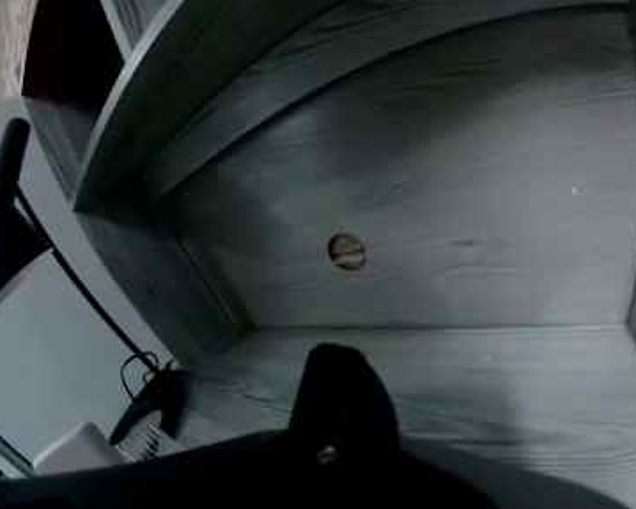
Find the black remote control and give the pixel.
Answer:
(344,387)

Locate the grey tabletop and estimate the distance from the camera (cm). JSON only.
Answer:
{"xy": [530, 387], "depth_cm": 17.1}

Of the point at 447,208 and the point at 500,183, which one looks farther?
the point at 447,208

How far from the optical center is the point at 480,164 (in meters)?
0.20

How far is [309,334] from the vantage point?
401 mm

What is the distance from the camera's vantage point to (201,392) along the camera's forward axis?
0.36 metres

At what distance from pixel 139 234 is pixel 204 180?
0.527ft

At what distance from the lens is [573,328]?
0.650 ft

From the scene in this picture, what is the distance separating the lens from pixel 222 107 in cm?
27.0

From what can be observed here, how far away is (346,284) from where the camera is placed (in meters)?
0.34

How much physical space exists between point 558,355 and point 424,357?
137 mm

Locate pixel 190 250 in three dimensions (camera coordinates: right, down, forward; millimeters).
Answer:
(-234, -11, 468)

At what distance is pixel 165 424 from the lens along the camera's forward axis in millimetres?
302

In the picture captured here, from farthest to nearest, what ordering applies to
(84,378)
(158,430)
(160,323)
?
(84,378) → (160,323) → (158,430)

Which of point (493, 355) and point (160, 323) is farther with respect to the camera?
point (160, 323)

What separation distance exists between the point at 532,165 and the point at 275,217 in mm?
281

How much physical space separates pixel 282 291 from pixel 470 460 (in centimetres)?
32.6

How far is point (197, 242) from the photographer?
0.45 meters

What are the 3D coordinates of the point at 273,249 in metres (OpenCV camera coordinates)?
(-0.062, -0.008, 0.373)
